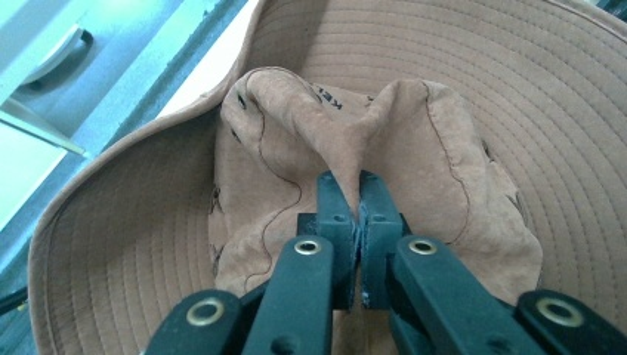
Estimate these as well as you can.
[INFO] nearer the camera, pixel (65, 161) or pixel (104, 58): pixel (65, 161)
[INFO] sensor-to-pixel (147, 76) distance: 142 cm
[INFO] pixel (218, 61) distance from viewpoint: 51 cm
